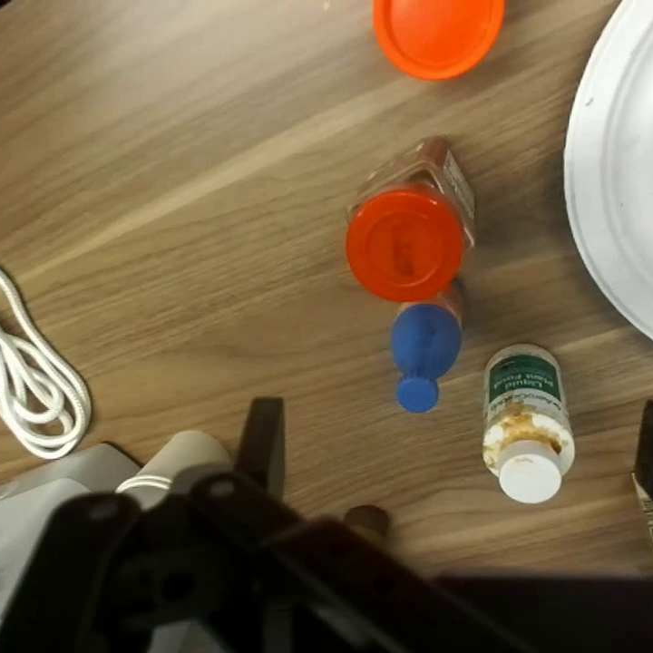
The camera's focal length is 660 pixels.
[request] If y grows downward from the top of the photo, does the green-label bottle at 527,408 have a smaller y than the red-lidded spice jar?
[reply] No
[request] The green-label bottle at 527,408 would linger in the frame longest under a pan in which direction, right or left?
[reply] Right
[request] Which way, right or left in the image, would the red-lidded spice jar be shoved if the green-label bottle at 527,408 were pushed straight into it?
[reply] Left
